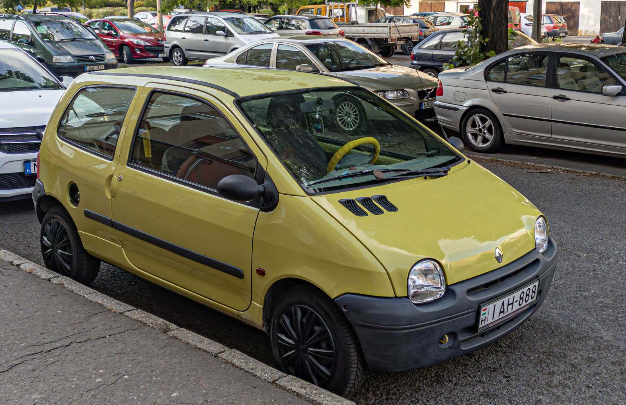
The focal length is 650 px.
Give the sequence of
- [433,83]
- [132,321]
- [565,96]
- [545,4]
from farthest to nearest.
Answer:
[545,4] → [433,83] → [565,96] → [132,321]

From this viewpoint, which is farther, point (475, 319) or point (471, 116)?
point (471, 116)

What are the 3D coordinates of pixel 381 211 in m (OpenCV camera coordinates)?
(0.36, 0.05, 3.37)

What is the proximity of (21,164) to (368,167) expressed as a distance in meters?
4.47

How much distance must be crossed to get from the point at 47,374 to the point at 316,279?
151cm

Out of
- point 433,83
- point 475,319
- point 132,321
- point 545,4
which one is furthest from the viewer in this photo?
point 545,4

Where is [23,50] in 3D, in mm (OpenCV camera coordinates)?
(-3928, -2056, 8797)

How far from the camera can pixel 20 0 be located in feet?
75.2

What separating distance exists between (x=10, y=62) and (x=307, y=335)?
6.84m

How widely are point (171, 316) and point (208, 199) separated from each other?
1218 mm

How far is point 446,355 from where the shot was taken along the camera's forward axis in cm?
323

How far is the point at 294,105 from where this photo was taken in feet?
13.2

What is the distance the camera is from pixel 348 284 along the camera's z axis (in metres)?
3.08

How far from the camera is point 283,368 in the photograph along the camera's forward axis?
3525mm

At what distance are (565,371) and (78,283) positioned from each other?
3.23 metres

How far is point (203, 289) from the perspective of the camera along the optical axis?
12.6 feet

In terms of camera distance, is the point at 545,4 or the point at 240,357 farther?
the point at 545,4

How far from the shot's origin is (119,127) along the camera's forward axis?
4336 millimetres

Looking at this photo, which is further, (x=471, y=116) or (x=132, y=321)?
(x=471, y=116)

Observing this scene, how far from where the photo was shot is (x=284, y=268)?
3334 millimetres

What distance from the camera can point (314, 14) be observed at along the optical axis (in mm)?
31234

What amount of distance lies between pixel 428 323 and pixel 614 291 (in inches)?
89.1

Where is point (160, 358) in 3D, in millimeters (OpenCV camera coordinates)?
(-826, 845, 3506)
